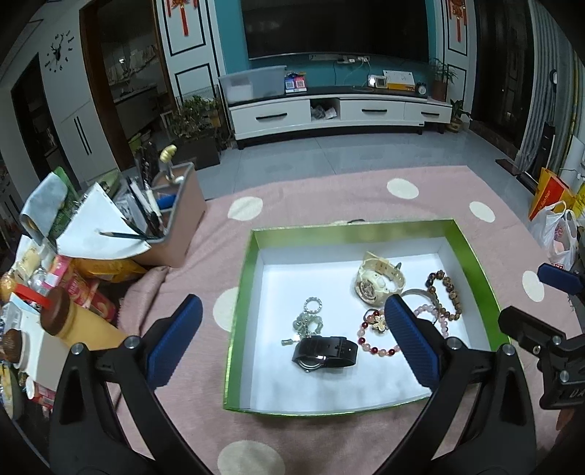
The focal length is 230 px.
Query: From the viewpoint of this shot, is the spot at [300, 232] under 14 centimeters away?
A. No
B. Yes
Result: A.
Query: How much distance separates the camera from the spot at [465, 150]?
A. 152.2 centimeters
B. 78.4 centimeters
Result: A.
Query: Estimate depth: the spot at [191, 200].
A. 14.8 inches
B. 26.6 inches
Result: A.
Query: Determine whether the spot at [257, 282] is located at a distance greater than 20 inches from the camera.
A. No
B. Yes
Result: A.
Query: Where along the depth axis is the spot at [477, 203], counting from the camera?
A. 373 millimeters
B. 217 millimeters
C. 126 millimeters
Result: A.
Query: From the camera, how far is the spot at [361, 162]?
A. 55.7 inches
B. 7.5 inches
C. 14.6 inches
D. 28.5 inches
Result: A.
